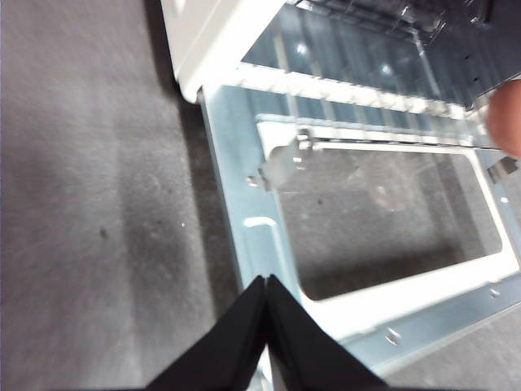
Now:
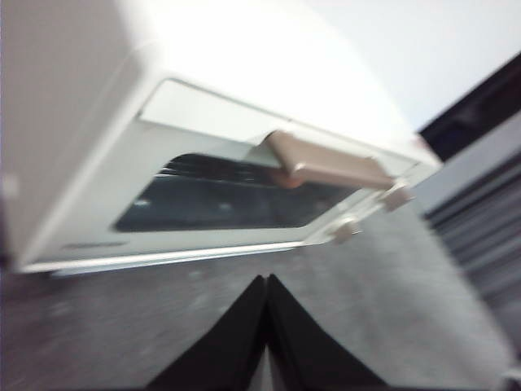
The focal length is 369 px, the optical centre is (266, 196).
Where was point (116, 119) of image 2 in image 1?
out of view
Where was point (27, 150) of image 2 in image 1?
out of view
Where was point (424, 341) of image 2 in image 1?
out of view
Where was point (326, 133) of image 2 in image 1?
out of view
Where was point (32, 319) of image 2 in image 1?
[201, 163]
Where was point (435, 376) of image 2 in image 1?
out of view
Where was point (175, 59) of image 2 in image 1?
out of view
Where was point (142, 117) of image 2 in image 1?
out of view
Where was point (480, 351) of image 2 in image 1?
out of view
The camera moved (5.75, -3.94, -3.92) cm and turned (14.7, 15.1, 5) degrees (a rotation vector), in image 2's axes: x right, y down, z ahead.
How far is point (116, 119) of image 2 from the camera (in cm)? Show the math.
Match in image 1: out of view, so can't triangulate
Estimated depth ≈ 15.3 cm
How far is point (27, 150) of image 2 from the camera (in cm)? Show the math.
Match in image 1: out of view, so can't triangulate
Estimated depth ≈ 20.9 cm
